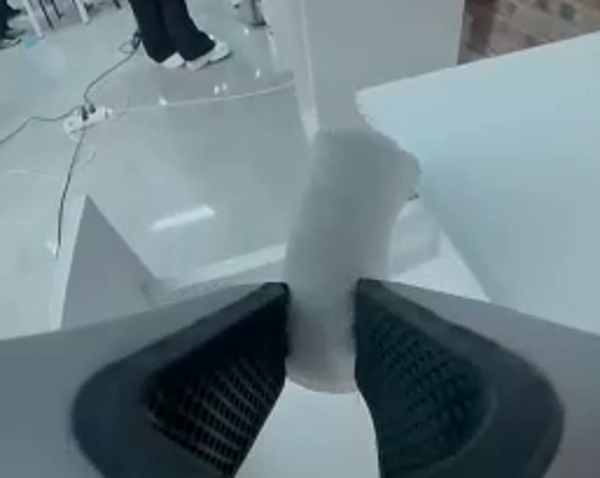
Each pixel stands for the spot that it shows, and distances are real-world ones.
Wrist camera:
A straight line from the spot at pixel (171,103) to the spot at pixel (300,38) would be 970 mm long.
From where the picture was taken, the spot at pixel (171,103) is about 1536 mm away.
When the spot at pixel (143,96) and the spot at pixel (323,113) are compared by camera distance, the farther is the spot at pixel (143,96).
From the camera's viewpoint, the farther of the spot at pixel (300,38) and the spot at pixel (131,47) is the spot at pixel (131,47).
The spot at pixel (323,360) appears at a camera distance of 126 mm.
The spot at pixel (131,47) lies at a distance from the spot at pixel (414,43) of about 1913 mm.
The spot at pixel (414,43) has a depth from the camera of 797 mm.
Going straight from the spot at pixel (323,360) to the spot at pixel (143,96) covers 1821 mm.
